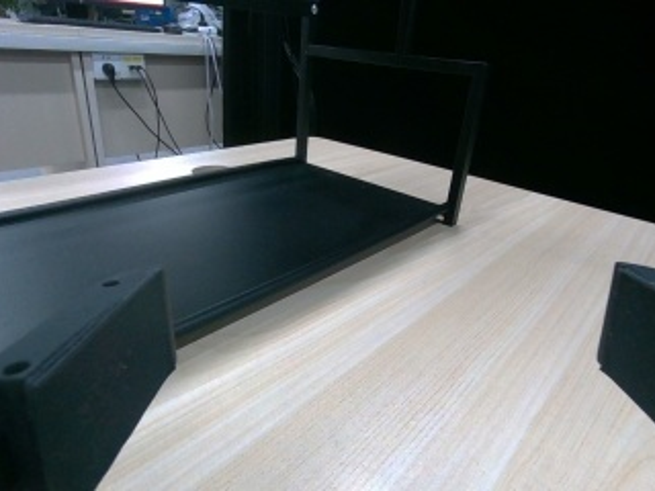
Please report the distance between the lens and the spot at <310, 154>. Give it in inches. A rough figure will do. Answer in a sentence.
The spot at <310, 154> lies at roughly 24 inches from the camera.
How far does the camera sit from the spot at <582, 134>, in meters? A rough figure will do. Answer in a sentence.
From where the picture was taken, the spot at <582, 134> is about 0.99 meters away.
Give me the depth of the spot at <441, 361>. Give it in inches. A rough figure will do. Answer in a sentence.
The spot at <441, 361> sits 9 inches from the camera.
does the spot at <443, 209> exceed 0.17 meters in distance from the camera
Yes.
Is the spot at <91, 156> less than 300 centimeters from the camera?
Yes.
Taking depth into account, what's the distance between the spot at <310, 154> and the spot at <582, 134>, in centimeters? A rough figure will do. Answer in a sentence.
The distance of the spot at <310, 154> from the spot at <582, 134> is about 72 centimeters.
